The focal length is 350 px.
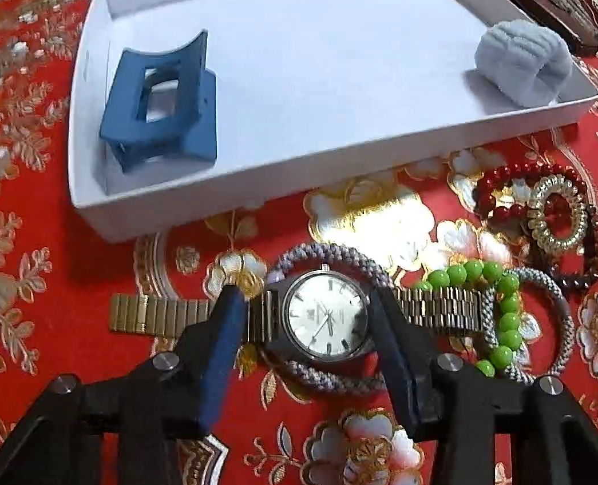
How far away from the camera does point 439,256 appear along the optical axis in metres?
0.148

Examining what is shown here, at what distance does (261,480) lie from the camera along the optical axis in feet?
0.347

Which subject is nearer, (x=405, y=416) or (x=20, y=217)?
(x=405, y=416)

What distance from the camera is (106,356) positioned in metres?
0.118

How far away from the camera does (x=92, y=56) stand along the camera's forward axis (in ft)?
0.515

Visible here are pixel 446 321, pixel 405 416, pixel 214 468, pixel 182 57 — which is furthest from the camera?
pixel 182 57

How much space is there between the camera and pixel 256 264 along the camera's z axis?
5.50 inches

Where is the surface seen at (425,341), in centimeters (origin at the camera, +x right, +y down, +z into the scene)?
(3.4, 2.7, 8.8)

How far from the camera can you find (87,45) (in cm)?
15.0

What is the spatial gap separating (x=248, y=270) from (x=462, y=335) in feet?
0.298

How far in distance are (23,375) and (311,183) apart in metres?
0.154

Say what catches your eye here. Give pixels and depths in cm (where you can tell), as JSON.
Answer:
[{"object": "white box", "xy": [311, 175], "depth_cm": 14.1}, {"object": "pale blue scrunchie", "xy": [524, 63], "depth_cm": 16.3}, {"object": "gold-strapped watch", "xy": [325, 320], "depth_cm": 11.9}, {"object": "lilac rope bracelet", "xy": [328, 256]}]

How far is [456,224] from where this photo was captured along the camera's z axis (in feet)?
0.511

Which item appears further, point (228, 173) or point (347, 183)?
point (347, 183)

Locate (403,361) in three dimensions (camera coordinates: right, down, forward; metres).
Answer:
(0.026, 0.030, 0.082)

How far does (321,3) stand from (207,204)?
0.199 metres

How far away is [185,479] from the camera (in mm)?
103

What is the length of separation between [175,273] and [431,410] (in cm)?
10.6
